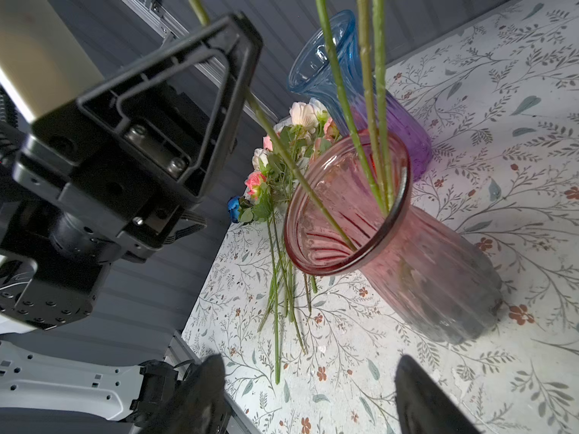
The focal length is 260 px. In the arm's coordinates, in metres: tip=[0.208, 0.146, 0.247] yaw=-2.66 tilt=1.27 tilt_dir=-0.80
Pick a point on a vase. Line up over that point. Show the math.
Vase: at (428, 272)
Spot straight below the gripper: (483, 414)
Gap right in the picture ≈ 0.024 m (measured parallel to the ground, though from here the point appears left of the landing spot)
Gap up in the picture ≈ 0.072 m
Picture right, in the arm's axes = (cos(yaw), sin(yaw)) = (cos(-2.66), sin(-2.66)) = (-0.886, -0.463)
Picture up, in the arm's axes = (-sin(yaw), cos(yaw)) = (0.463, -0.886)
Move = gap right * picture right + gap up * picture up = 0.024 * (-0.886, -0.463) + 0.072 * (0.463, -0.886) = (0.012, -0.075) m
New position = tip + move = (0.208, 0.146) + (0.012, -0.075) = (0.220, 0.071) m
Distance to move = sqrt(0.012^2 + (-0.075)^2) = 0.076 m
Already lined up (within 0.02 m)? 0.076 >= 0.02, so no
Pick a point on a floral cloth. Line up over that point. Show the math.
Floral cloth: at (547, 99)
Spot straight below the gripper: (483, 414)
Gap right in the picture ≈ 0.188 m
Gap up in the picture ≈ 0.281 m
Picture right, in the arm's axes = (cos(yaw), sin(yaw)) = (cos(-2.66), sin(-2.66)) = (-0.886, -0.463)
Picture up, in the arm's axes = (-sin(yaw), cos(yaw)) = (0.463, -0.886)
Move = gap right * picture right + gap up * picture up = 0.188 * (-0.886, -0.463) + 0.281 * (0.463, -0.886) = (-0.036, -0.336) m
New position = tip + move = (0.208, 0.146) + (-0.036, -0.336) = (0.172, -0.190) m
Distance to move = sqrt((-0.036)^2 + (-0.336)^2) = 0.338 m
Already lined up (within 0.02 m)? 0.338 >= 0.02, so no
